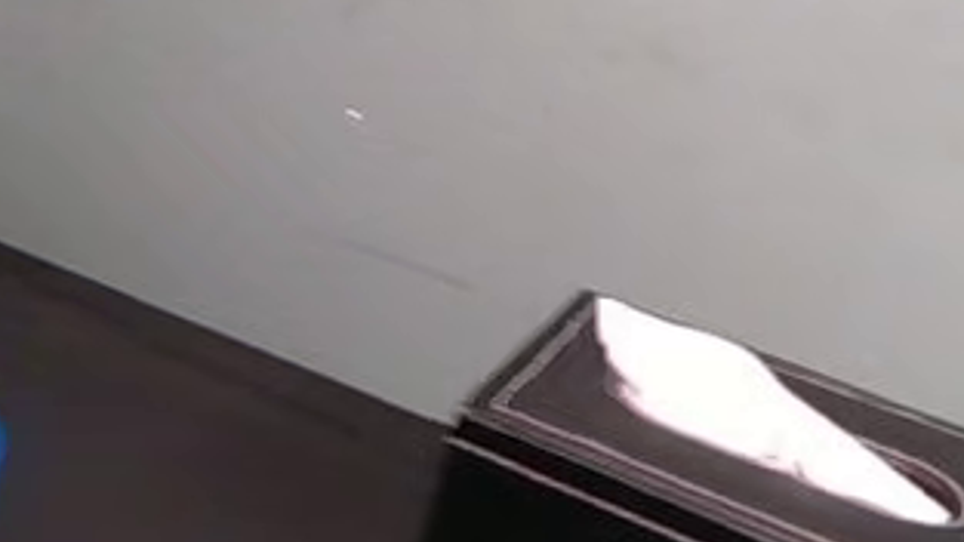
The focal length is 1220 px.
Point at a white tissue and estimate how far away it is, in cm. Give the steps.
Location: (697, 386)
Edges: (753, 460), (784, 386)
Span in the image = sqrt((784 - 753)^2 + (460 - 386)^2) = 80 px
True span: about 2.5 cm
Distance = focal length * true span / span in the image = 1220 * 2.5 / 80 = 38.1 cm
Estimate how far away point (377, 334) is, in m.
0.839
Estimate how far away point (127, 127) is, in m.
0.893
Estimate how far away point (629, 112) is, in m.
0.716
